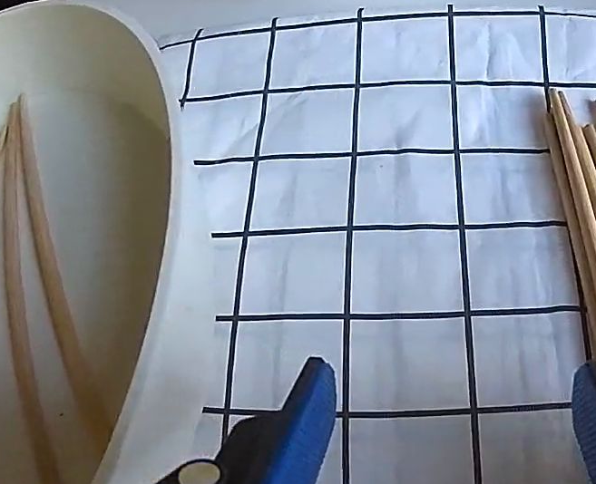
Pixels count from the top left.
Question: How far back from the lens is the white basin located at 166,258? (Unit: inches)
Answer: Around 5.9 inches.

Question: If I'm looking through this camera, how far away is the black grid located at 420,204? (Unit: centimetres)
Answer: The depth is 23.1 centimetres.

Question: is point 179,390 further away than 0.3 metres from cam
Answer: no

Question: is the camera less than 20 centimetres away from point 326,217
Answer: no

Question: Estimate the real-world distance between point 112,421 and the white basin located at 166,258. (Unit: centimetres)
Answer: Looks like 8.1 centimetres.

